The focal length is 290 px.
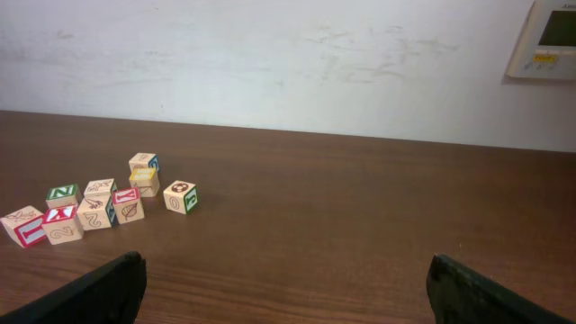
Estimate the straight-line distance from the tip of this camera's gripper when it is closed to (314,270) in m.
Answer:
0.232

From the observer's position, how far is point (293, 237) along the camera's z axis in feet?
1.161

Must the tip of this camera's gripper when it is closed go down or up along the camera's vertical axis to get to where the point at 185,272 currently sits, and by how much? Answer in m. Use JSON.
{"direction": "down", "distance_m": 0.080}

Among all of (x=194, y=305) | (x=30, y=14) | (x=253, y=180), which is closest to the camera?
(x=194, y=305)

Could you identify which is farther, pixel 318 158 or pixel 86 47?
pixel 86 47

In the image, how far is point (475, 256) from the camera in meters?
0.335

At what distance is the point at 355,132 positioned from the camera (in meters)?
0.631

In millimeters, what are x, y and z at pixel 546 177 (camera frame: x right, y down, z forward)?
(451, 29, 498)

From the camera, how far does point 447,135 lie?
607 millimetres

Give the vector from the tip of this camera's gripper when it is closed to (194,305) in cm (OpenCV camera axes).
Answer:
(-8.4, 9.9, 17.4)

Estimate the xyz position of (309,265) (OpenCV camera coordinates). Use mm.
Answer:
(26, 114, 315)

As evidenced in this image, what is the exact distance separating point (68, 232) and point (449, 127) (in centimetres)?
66.0

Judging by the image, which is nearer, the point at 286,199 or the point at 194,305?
the point at 194,305

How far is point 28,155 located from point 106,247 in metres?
0.330

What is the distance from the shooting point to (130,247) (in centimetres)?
32.9

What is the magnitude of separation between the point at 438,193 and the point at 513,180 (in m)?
0.157

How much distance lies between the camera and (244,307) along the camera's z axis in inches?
10.62

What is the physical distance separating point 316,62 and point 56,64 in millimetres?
578

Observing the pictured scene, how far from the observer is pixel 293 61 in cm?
57.6

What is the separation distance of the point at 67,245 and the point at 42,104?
1.816ft

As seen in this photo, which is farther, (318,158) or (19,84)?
(19,84)

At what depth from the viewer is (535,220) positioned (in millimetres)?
394

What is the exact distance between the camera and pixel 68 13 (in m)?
0.591

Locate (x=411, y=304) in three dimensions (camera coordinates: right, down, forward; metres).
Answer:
(0.121, 0.138, 0.277)

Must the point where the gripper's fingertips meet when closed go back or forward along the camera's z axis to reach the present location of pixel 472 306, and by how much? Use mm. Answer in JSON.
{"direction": "back", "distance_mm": 22}

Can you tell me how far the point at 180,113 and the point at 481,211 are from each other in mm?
601

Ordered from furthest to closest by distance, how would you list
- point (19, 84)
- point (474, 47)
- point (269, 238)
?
point (19, 84), point (474, 47), point (269, 238)
